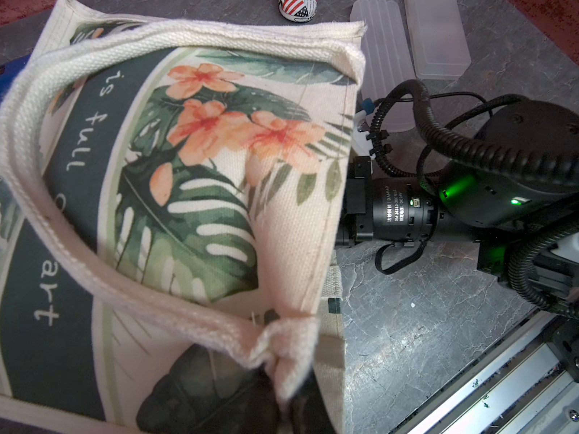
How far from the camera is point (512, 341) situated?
0.282 meters

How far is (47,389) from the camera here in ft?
0.353

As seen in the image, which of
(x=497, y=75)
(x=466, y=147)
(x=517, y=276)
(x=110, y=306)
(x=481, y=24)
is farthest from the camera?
(x=481, y=24)

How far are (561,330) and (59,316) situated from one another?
448mm

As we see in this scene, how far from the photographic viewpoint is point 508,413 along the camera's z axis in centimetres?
26.2

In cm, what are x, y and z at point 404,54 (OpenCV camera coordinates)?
(18.0, -23.9, 38.6)

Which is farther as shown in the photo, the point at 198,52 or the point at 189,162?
the point at 198,52

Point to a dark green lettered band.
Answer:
(63,143)

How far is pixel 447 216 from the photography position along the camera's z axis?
7.94 inches

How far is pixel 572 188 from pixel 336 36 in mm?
152

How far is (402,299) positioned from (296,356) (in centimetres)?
25.6

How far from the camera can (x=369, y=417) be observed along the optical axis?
0.254 metres

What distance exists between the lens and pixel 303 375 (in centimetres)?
7.0

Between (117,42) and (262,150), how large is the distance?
0.127 m

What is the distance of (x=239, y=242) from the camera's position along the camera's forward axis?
102 mm

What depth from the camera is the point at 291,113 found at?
4.91 inches

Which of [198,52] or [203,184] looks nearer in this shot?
[203,184]

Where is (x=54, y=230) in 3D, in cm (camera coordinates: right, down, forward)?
(-11.1, 0.6, 11.2)
